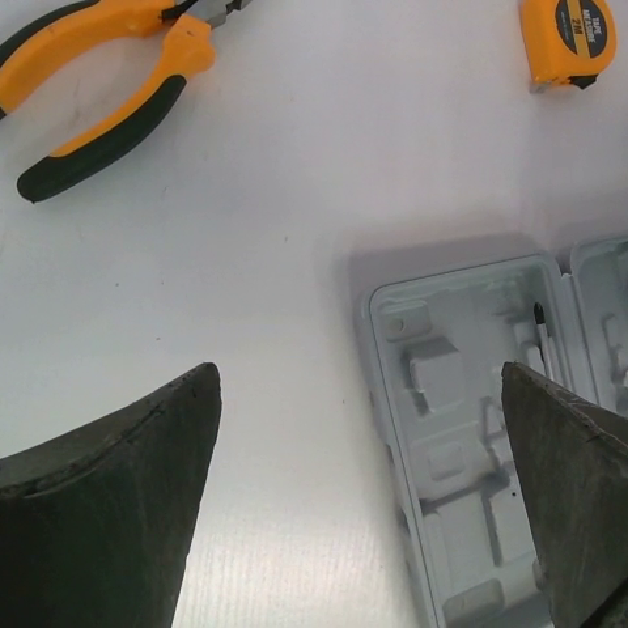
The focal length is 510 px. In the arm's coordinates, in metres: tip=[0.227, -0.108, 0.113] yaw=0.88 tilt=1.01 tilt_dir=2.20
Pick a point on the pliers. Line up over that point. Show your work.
Pliers: at (68, 32)
Spot straight below the gripper: (285, 371)
Gap right in the image ≈ -0.093 m
Gap up in the image ≈ 0.140 m
Image right, in the arm's axes = (cos(yaw), sin(yaw)) = (cos(0.88), sin(0.88)) = (0.637, 0.771)
Image up, in the arm's axes = (-sin(yaw), cos(yaw)) = (-0.771, 0.637)
Move = gap right × image right + gap up × image up = -0.093 × (0.637, 0.771) + 0.140 × (-0.771, 0.637) = (-0.167, 0.017) m
Goal = tip + move = (0.227, -0.108) + (-0.167, 0.017) = (0.060, -0.091) m
Distance to move = √((-0.167)² + 0.017²) = 0.168 m
Lined up already (within 0.02 m)? 0.168 ≥ 0.02, so no
